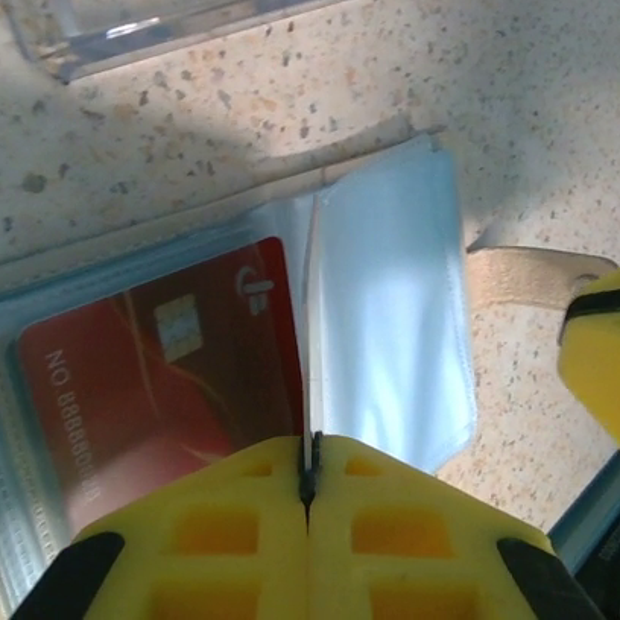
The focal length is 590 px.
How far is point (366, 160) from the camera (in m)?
0.153
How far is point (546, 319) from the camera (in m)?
0.247
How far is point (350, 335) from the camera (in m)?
0.150
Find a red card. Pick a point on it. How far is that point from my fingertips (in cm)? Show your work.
Where the fingertips would meet: pixel (308, 471), depth ≈ 9.3 cm
Red card: pixel (158, 377), depth ≈ 11.0 cm
Forward = object depth − fingertip depth = 11.0 − 9.3 = 1.7 cm
Right of the fingertips ≈ -2.8 cm
Down from the fingertips ≈ -1.1 cm
Distance = √(forward² + right² + down²) = √(1.7² + (-2.8)² + (-1.1)²) = 3.5 cm
